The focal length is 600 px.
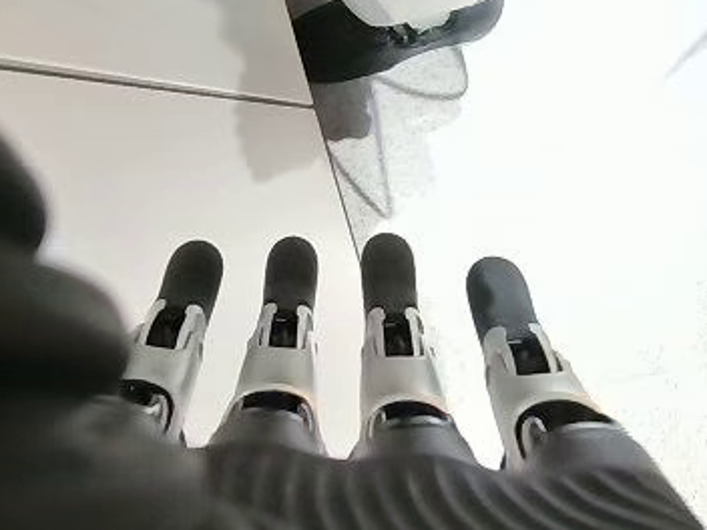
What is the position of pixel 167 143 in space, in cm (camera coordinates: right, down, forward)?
(-8.2, -5.4, 25.4)

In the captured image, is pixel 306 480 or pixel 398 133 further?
pixel 398 133

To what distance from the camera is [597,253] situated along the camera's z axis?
0.558m

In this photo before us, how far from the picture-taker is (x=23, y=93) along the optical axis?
0.175 metres

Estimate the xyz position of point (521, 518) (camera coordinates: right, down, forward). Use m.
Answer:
(0.018, 0.027, 0.065)

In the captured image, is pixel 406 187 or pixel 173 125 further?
pixel 406 187

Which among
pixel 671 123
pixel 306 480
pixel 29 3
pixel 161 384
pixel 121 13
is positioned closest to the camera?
pixel 306 480

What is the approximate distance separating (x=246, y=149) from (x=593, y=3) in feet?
1.165

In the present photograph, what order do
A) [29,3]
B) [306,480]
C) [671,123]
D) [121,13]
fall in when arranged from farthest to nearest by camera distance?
[671,123], [121,13], [29,3], [306,480]

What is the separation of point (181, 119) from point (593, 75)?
1.301 ft

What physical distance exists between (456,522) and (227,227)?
0.241 m

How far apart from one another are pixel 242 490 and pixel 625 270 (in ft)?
1.813

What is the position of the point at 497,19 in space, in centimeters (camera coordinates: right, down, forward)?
(12.3, -21.5, 53.4)

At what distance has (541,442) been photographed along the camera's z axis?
8.4 centimetres

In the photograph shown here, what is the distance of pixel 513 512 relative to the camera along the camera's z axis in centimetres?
6.6

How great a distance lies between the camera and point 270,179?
0.362 meters

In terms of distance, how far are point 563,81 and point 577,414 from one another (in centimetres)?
50.7

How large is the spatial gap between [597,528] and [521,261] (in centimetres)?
52.6

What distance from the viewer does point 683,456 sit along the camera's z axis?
57.5 cm

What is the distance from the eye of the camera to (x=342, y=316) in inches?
16.79

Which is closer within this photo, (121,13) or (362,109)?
(121,13)

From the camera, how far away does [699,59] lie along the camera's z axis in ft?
1.682

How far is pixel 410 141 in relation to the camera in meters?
0.577
